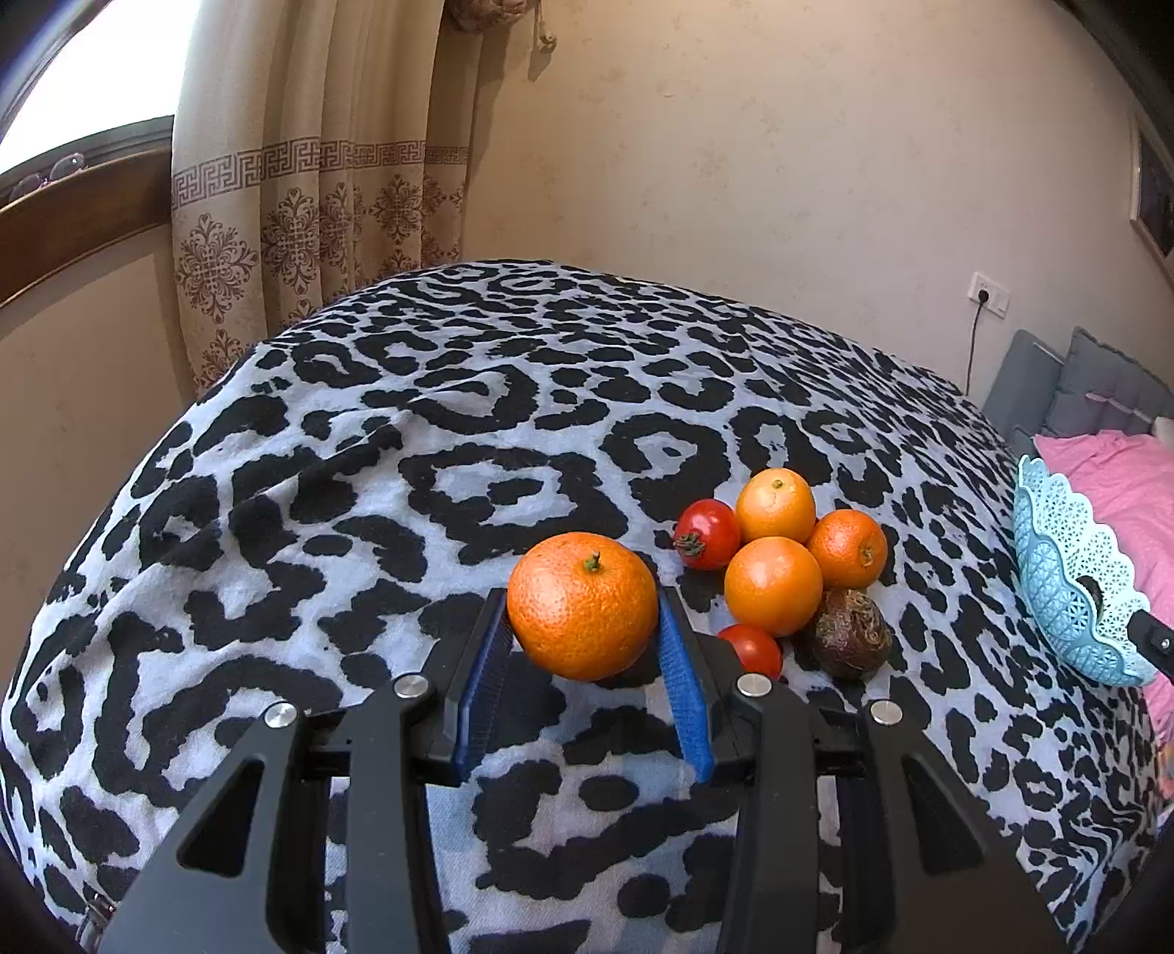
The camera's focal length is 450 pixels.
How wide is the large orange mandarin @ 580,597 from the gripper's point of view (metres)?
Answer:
0.037 m
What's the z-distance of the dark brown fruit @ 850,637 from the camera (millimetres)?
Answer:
142 mm
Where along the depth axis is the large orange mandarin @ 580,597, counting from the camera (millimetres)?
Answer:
103 mm
